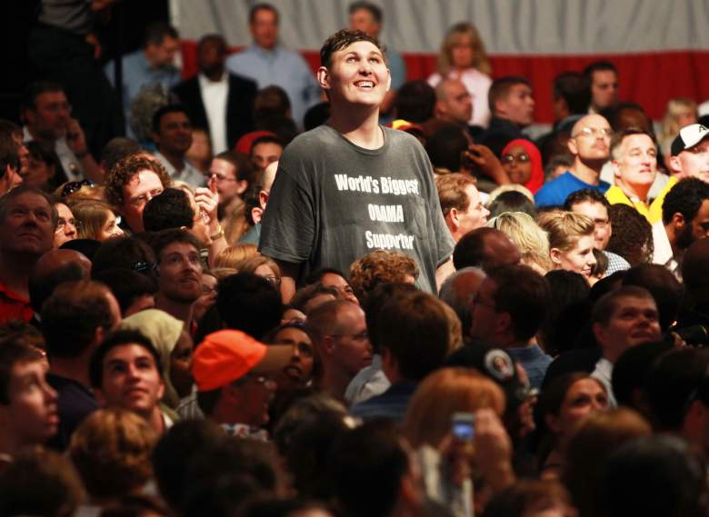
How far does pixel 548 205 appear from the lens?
18.6 metres

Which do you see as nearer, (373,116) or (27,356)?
(27,356)

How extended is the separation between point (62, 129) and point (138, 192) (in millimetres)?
4326

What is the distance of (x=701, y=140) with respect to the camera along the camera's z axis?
19.6 metres

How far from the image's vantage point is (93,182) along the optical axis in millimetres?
20335

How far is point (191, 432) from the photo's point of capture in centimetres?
976

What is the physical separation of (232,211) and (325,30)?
826 centimetres

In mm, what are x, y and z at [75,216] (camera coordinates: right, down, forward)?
(-1415, -212, 16243)

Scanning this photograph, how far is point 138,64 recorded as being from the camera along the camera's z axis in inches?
1005

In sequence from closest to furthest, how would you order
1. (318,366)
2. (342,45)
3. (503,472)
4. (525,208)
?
(503,472), (318,366), (342,45), (525,208)

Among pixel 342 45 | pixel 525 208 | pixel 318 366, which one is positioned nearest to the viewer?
pixel 318 366

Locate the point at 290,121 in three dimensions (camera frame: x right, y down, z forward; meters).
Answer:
(-0.45, -0.96, 22.38)

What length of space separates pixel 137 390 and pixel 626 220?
7.11 m

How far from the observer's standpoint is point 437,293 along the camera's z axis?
1451 centimetres

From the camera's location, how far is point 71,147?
2107cm

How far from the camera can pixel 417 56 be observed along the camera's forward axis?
27596 mm

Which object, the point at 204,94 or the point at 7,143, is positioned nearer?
the point at 7,143

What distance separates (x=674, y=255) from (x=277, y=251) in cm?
400

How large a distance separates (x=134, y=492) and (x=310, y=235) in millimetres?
4627

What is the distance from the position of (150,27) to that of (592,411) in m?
14.6

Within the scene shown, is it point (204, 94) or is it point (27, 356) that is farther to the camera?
point (204, 94)

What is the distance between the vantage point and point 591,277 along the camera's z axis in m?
16.6

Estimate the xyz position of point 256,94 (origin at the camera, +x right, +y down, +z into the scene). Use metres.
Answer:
(-0.74, -1.25, 24.28)
